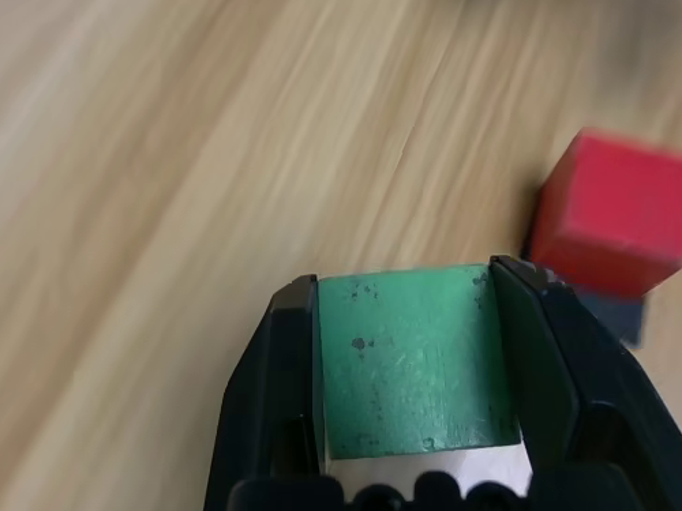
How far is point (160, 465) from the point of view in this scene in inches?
7.04

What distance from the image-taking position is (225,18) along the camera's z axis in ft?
0.864

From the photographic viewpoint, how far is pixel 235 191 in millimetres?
223

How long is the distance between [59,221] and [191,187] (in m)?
0.055

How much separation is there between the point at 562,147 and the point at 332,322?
0.161 m

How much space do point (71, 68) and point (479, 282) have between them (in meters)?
0.225

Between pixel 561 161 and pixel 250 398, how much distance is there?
0.534 feet

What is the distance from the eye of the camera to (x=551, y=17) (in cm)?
26.2

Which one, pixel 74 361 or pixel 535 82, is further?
pixel 535 82

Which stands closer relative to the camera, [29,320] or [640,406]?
[640,406]

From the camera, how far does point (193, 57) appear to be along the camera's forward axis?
0.253m

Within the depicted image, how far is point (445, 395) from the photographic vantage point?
0.111 meters

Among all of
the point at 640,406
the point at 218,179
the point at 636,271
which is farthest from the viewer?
the point at 218,179

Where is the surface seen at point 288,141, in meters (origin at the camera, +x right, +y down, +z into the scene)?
(-0.023, -0.049, 0.233)

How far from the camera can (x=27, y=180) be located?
226 millimetres

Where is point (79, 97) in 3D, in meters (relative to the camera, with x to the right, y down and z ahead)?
(-0.119, -0.072, 0.244)

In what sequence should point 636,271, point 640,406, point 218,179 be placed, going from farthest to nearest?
1. point 218,179
2. point 636,271
3. point 640,406

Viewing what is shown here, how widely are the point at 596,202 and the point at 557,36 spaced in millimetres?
121

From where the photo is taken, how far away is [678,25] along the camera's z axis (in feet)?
0.849

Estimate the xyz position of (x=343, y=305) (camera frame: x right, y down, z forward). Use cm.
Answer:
(0.0, 1.1, 11.8)

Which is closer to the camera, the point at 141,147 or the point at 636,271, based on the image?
the point at 636,271

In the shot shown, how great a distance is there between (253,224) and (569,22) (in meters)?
0.182

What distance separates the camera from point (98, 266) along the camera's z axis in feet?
0.687
